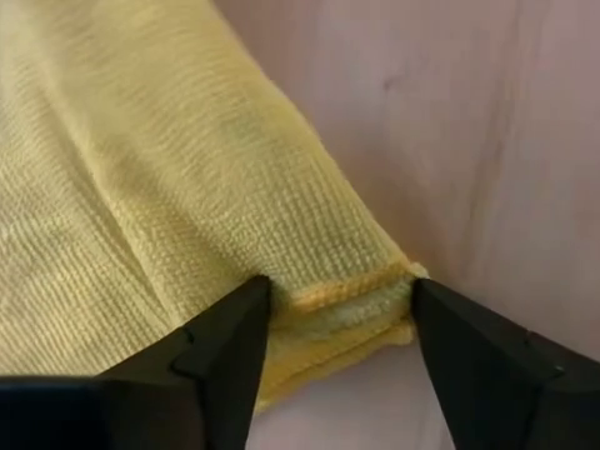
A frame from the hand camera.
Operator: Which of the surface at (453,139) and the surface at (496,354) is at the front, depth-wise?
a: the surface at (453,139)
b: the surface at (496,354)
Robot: b: the surface at (496,354)
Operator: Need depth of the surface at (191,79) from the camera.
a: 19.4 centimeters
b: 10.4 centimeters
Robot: b: 10.4 centimeters
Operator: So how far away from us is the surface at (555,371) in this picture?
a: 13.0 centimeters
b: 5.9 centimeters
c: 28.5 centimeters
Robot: b: 5.9 centimeters
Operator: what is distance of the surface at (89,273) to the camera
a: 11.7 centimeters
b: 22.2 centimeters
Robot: a: 11.7 centimeters
